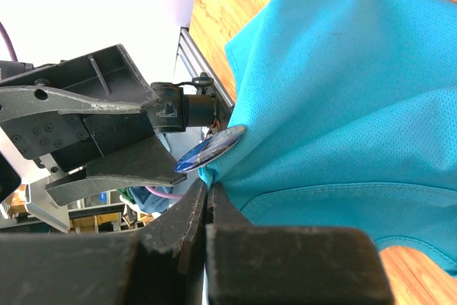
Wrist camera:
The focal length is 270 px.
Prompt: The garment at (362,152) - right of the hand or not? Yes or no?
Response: yes

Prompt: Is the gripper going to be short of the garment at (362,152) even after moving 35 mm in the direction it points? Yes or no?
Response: no

